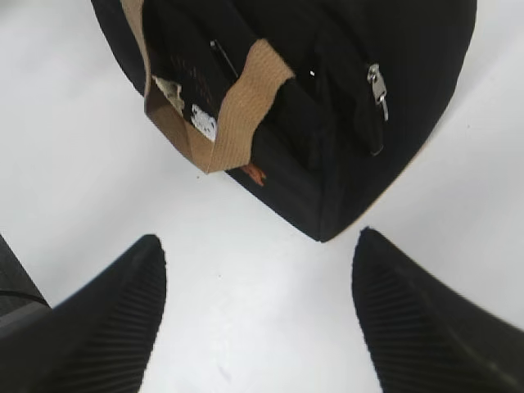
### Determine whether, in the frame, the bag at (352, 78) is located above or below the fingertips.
above

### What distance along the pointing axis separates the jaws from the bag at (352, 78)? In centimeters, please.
11.5

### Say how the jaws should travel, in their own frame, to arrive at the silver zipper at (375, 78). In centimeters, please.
6.5 right; 3.4 up; 12.1 forward

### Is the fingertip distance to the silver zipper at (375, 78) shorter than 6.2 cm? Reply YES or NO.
NO

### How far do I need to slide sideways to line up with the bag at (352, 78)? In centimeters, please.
5.1 right

